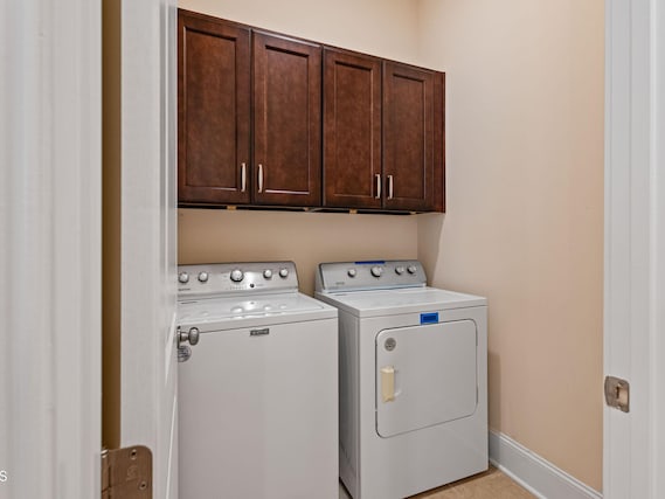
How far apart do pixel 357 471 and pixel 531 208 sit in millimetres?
1486

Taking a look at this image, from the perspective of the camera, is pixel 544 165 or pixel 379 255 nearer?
pixel 544 165

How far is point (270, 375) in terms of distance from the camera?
4.88 ft

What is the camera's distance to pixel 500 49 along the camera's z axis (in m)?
1.88

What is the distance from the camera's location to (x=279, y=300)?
1.87 metres

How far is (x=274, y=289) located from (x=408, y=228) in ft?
3.59

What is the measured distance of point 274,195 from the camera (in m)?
1.84

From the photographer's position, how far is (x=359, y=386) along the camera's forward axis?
1.63m

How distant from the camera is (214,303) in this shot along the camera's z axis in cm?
181

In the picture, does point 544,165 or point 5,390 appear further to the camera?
point 544,165

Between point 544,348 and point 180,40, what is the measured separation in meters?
2.21

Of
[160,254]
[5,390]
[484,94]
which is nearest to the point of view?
[5,390]

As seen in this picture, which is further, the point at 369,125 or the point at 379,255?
the point at 379,255

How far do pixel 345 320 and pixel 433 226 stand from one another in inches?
41.0

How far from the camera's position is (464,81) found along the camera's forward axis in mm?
2116

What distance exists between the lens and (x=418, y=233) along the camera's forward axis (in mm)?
2577

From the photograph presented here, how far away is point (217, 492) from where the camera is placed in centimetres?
140

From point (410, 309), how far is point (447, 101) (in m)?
1.38

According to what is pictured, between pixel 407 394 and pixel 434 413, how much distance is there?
7.6 inches

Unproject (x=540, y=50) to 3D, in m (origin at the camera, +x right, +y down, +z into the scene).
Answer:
(0.98, -0.93, 1.67)

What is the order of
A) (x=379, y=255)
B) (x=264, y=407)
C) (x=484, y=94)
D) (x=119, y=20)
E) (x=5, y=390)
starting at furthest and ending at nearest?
(x=379, y=255), (x=484, y=94), (x=264, y=407), (x=119, y=20), (x=5, y=390)

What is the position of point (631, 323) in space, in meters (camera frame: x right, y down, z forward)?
(0.56, 0.14, 0.67)

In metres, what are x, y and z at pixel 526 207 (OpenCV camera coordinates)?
(0.96, -0.21, 1.76)
